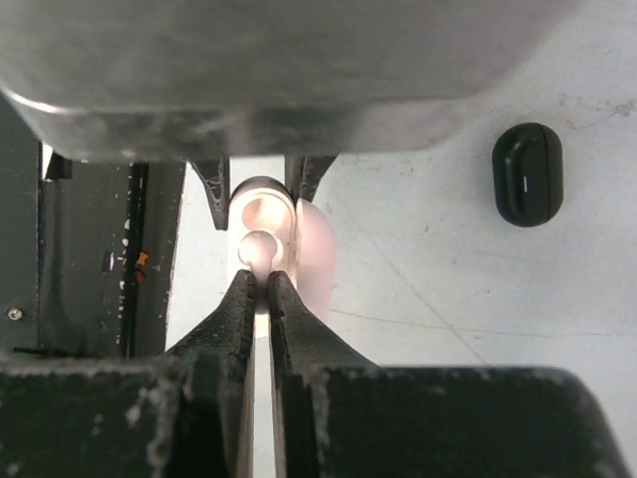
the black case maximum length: 6.5 cm
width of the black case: 4.0 cm
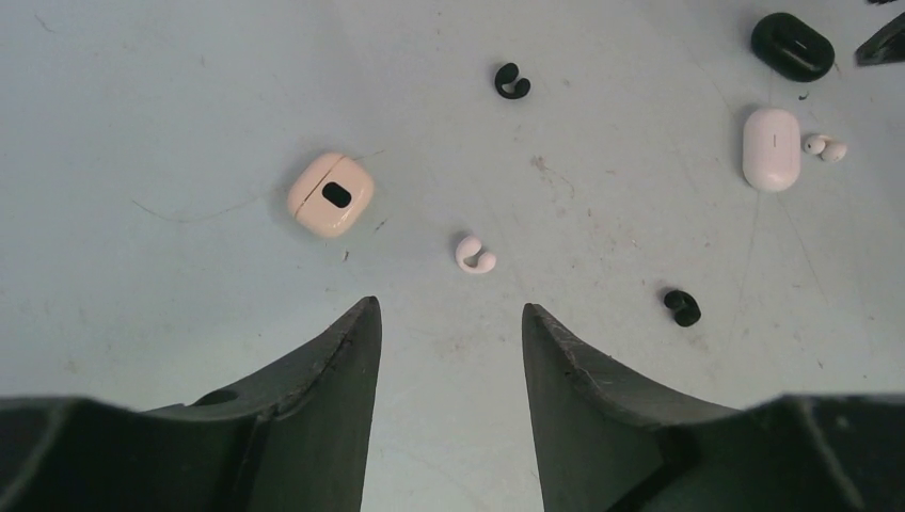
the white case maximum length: 6.4 cm
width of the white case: 4.1 cm
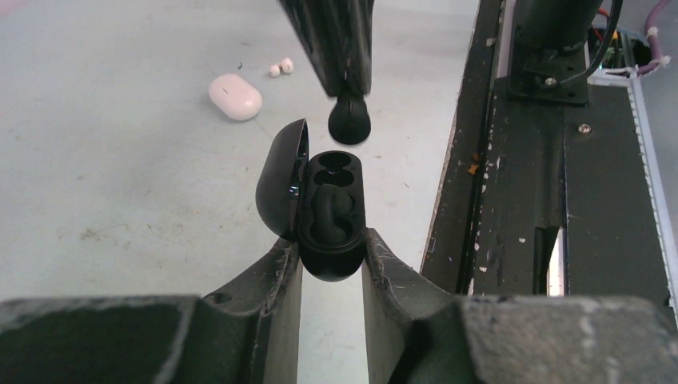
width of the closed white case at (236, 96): 3.9 cm
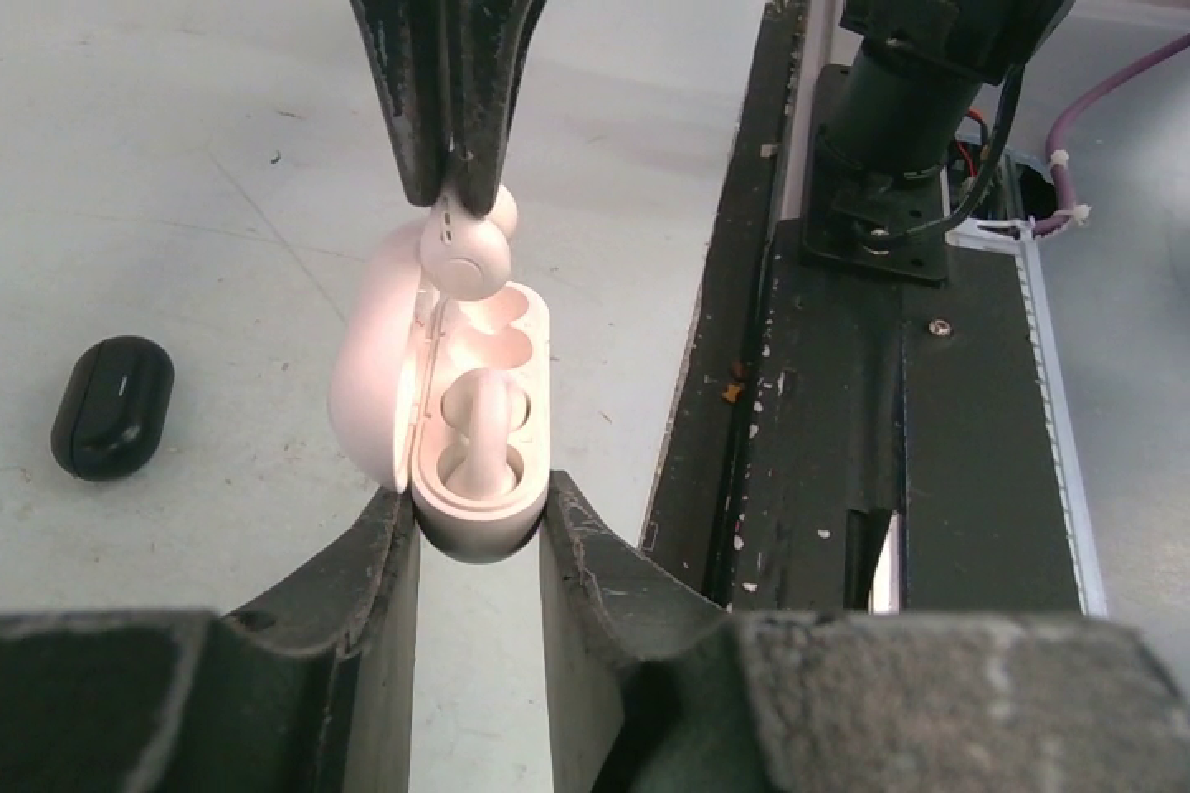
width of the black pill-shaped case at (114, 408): 4.0 cm
